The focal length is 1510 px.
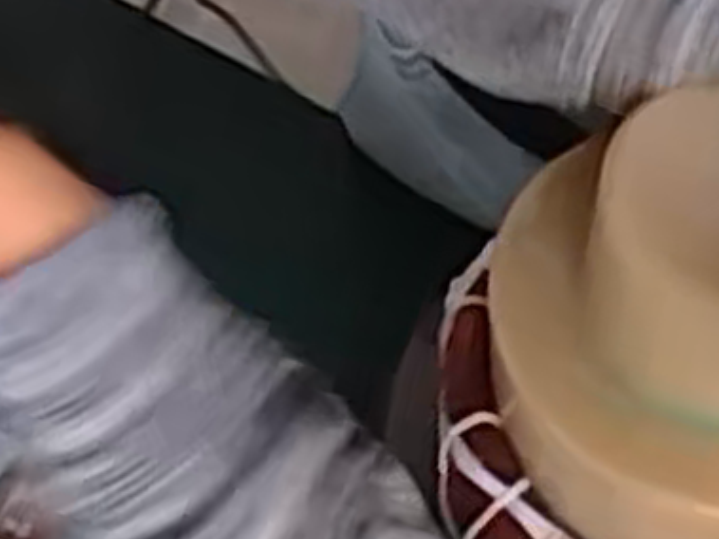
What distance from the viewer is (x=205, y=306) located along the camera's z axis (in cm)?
34.2

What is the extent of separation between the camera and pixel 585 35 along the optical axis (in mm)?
335

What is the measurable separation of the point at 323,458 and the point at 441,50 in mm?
117

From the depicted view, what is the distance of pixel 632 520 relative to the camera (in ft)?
1.093

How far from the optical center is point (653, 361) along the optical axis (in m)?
0.311

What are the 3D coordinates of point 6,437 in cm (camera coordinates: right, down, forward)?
(-12.4, 5.9, 55.0)

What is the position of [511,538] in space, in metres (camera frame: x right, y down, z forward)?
(0.035, 0.062, 0.352)

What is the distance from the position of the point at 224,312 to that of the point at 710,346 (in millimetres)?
109

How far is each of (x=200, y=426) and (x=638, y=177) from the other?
10.7 centimetres

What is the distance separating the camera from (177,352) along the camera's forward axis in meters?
0.332

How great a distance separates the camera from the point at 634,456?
327 mm

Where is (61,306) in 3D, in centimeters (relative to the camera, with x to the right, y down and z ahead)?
(-6.3, 0.8, 32.6)

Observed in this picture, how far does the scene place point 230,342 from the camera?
34.1 cm

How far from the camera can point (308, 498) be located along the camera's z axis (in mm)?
334

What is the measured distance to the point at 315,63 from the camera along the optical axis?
1.734m
